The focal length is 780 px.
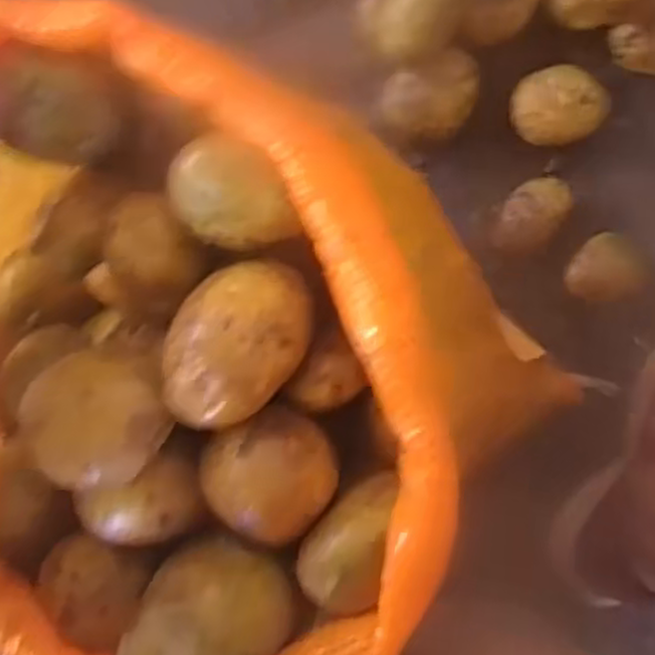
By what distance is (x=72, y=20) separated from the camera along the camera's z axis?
0.32 meters

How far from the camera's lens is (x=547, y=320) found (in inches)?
26.49

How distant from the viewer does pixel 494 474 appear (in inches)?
25.19

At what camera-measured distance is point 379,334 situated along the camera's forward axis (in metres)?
0.32

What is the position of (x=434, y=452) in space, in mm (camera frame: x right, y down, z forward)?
(44, 49, 320)

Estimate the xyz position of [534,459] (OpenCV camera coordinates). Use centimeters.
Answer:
(17.2, 10.6, 64.6)

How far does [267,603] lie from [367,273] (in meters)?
0.15

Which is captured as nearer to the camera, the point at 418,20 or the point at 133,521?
the point at 133,521

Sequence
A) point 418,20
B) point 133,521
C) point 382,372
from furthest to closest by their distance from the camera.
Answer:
point 418,20 > point 133,521 > point 382,372

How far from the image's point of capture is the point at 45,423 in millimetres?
349

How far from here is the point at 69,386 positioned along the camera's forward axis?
34.3 centimetres

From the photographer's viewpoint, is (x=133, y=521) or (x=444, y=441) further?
(x=133, y=521)

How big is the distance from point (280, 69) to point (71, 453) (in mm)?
447

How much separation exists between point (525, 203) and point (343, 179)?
34.3 centimetres

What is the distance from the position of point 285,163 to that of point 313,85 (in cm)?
40.1

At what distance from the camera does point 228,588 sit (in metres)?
0.35

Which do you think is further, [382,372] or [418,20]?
[418,20]

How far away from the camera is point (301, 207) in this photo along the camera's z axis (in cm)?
31.3

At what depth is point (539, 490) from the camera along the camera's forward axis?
0.64m

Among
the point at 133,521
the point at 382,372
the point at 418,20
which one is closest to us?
the point at 382,372

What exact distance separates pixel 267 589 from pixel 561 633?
35.4 cm

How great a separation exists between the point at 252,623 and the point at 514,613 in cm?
33.4

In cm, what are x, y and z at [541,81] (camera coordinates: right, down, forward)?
(17.4, -19.9, 59.6)
